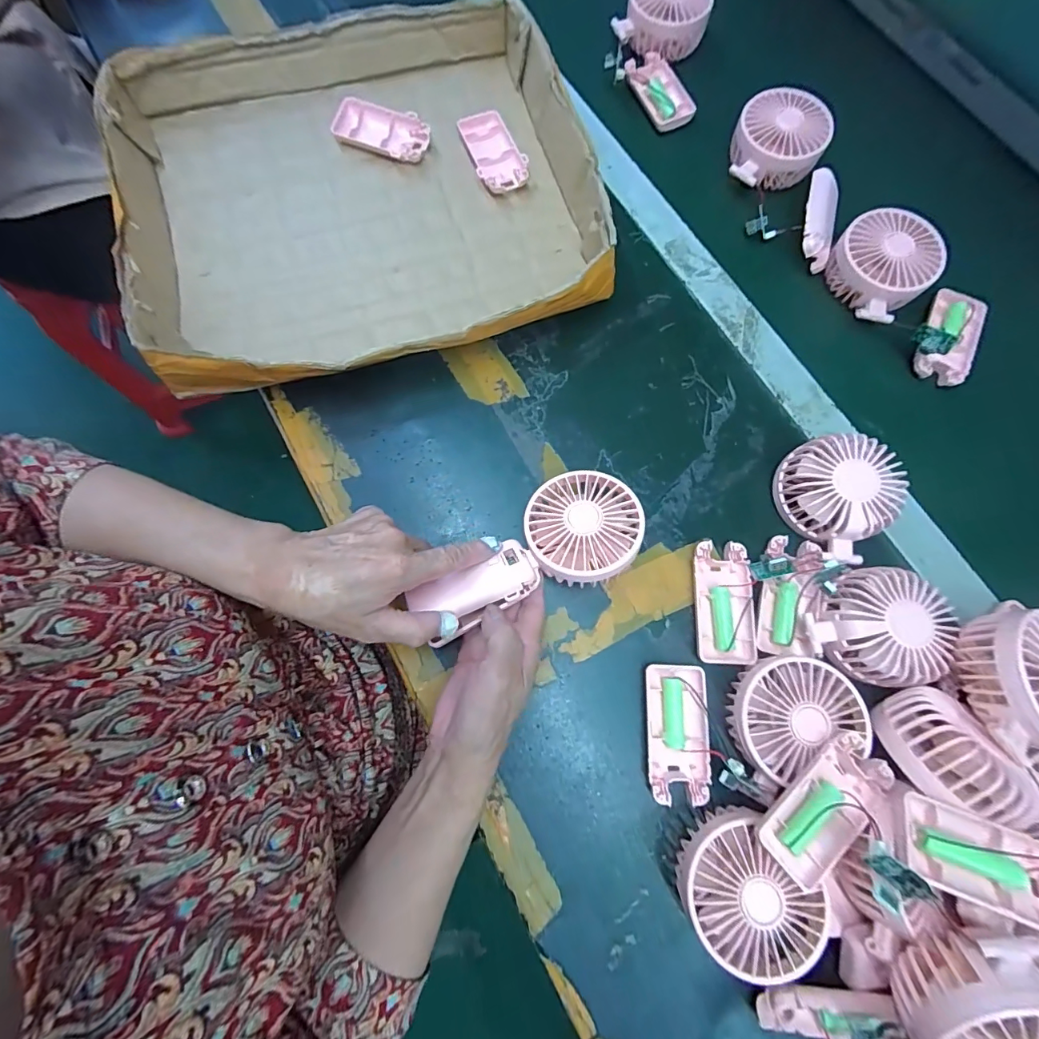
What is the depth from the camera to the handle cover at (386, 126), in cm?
46.8
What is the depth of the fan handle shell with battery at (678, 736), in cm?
34.1
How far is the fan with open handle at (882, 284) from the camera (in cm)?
41.5
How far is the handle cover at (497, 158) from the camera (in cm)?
46.7
